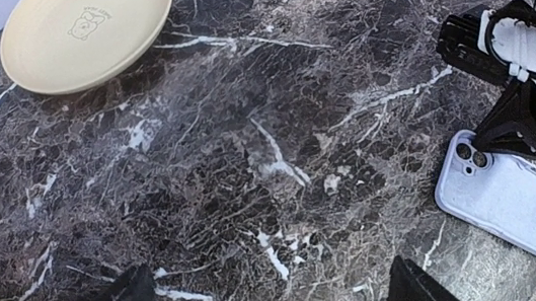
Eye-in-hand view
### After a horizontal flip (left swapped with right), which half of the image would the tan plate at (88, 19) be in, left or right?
right

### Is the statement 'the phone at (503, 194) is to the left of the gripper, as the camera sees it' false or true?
false

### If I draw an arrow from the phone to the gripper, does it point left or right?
left

